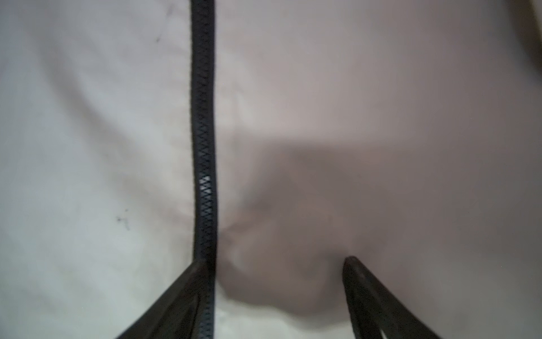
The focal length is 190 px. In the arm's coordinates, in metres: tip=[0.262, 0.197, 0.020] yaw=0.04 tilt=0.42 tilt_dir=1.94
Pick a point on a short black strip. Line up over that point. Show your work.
Short black strip: at (202, 108)
Spot straight below the gripper: (274, 269)
Gap right in the picture ≈ -0.035 m
Gap up in the picture ≈ 0.077 m
Picture right, in the arm's axes = (cos(yaw), sin(yaw)) = (cos(0.04), sin(0.04)) = (0.999, 0.040)
Picture up, in the arm's axes = (-sin(yaw), cos(yaw)) = (-0.040, 0.999)
Move = gap right × picture right + gap up × picture up = -0.035 × (0.999, 0.040) + 0.077 × (-0.040, 0.999) = (-0.038, 0.076) m
Goal = tip + move = (0.262, 0.197) + (-0.038, 0.076) = (0.224, 0.273) m
Length of the move = √((-0.038)² + 0.076²) = 0.085 m
Already lined up (within 0.02 m)? 0.085 ≥ 0.02, so no
